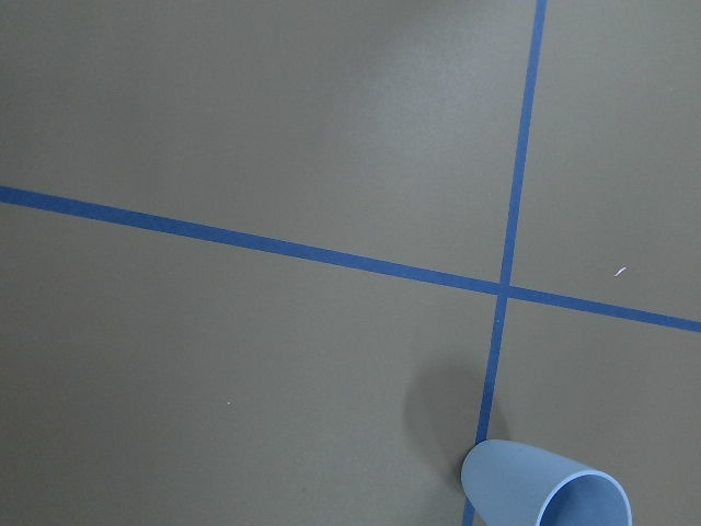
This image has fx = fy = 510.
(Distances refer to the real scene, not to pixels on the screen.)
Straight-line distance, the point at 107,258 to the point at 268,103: 150 millimetres.
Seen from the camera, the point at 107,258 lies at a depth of 327 millimetres.
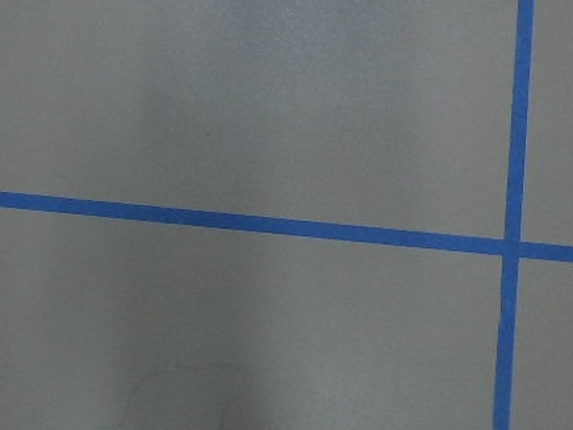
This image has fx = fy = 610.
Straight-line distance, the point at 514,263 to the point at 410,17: 170 millimetres.
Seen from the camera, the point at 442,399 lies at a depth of 387 millimetres.
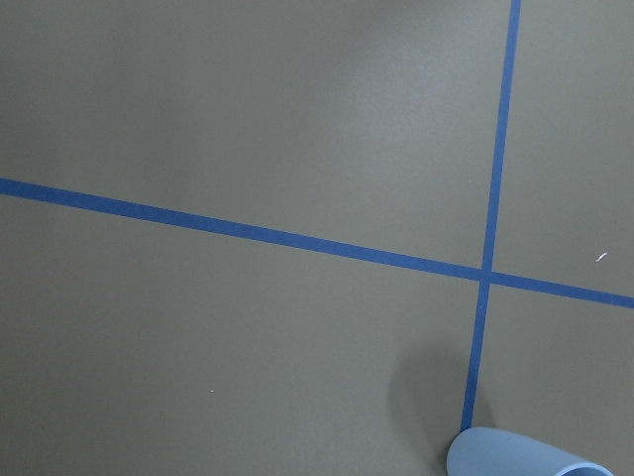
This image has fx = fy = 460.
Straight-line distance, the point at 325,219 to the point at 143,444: 197 millimetres.
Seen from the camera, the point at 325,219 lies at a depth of 344 millimetres.
